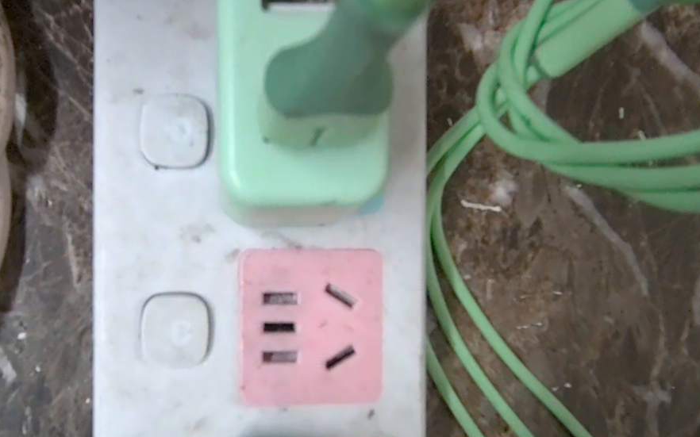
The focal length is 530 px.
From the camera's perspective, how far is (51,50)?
5.46 inches

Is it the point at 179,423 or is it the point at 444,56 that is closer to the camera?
the point at 179,423

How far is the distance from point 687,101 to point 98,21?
0.578ft

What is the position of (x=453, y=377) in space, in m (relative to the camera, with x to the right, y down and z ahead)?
(0.030, 0.045, 0.163)

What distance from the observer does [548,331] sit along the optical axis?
171mm

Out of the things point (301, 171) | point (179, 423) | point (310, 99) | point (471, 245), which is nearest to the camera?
point (310, 99)

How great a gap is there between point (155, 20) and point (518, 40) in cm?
8.3

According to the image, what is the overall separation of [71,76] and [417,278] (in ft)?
0.346

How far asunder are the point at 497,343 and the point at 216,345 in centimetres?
8.7

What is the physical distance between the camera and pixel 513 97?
121 millimetres

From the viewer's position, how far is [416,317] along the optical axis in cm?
12.9

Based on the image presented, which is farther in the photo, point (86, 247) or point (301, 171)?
point (86, 247)

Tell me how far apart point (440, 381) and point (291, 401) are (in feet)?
0.179

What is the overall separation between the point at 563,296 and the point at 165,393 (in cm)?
12.2

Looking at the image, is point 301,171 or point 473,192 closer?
point 301,171

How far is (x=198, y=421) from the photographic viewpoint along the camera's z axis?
115mm

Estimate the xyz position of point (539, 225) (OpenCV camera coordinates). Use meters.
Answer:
(0.056, 0.003, 0.172)

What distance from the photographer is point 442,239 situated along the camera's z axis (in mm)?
161

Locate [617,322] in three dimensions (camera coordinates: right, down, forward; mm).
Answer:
(81, 31, 177)

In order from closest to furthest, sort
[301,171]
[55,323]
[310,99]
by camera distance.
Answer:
[310,99]
[301,171]
[55,323]

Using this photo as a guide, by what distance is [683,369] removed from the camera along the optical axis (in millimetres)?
182

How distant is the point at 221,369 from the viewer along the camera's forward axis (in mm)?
117

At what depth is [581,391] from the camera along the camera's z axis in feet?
0.567
